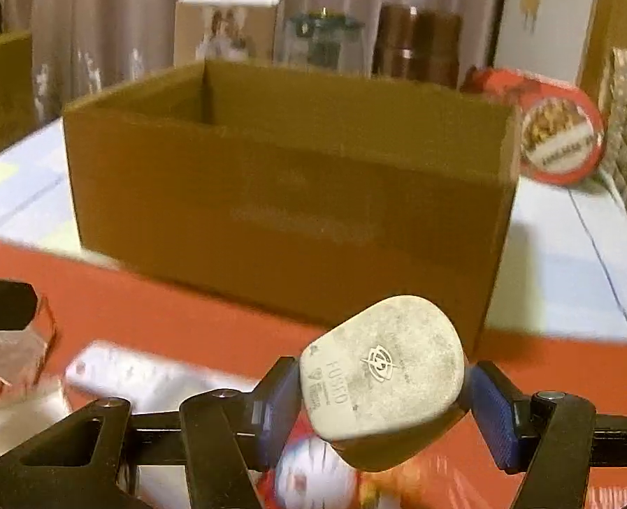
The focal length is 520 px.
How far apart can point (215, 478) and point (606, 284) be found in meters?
0.445

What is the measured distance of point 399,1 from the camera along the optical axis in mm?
1363

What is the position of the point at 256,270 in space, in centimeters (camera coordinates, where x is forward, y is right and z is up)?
(36.0, -3.9, -1.1)

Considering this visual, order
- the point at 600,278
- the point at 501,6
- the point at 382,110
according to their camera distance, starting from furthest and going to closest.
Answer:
the point at 501,6, the point at 382,110, the point at 600,278

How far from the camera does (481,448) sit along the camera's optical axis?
0.272 metres

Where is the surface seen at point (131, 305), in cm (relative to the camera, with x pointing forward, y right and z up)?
(37.4, -13.7, -3.8)

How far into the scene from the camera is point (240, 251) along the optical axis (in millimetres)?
357

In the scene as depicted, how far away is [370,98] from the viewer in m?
0.483

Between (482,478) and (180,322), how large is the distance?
0.741 ft

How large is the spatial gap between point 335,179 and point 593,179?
0.494 m

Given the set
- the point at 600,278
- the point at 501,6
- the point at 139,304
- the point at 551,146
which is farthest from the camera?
the point at 501,6

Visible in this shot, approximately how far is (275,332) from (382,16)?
1.433ft

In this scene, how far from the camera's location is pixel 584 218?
0.534 metres

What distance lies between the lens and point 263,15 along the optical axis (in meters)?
0.603

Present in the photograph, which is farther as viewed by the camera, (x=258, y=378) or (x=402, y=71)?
(x=402, y=71)

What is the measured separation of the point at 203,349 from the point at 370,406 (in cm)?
23.2

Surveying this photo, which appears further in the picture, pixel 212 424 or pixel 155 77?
pixel 155 77

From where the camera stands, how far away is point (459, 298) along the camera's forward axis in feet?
1.030

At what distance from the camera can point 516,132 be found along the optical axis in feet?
1.195

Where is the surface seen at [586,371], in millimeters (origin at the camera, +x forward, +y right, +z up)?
(325, 190, -85)

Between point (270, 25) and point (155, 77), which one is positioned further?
point (270, 25)

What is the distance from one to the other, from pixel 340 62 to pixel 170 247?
1.261 feet

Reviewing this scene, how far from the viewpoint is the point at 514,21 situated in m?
1.134
